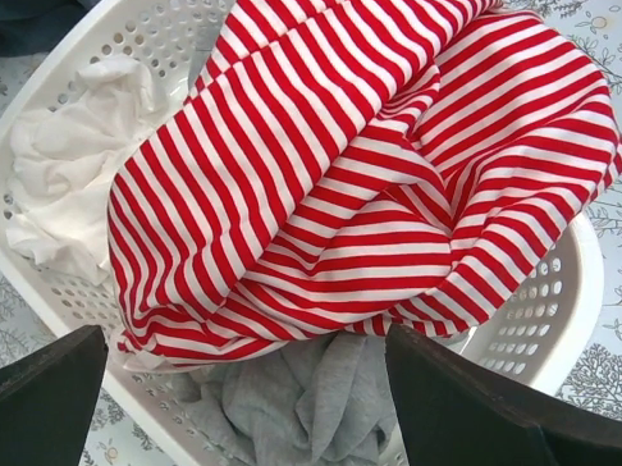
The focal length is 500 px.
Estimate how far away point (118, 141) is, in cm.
36.4
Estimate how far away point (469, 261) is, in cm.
18.8
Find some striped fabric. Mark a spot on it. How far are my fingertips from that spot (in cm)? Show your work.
Where the fingertips would meet: at (244, 338), depth ≈ 14.9 cm
Striped fabric: at (385, 142), depth ≈ 19.0 cm
Ahead = object depth − fingertip depth = 19.0 − 14.9 = 4.1 cm
Right of the fingertips ≈ 5.3 cm
Down from the fingertips ≈ -6.9 cm
Straight-line distance = √(ahead² + right² + down²) = √(4.1² + 5.3² + (-6.9)²) = 9.6 cm
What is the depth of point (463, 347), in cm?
30.2
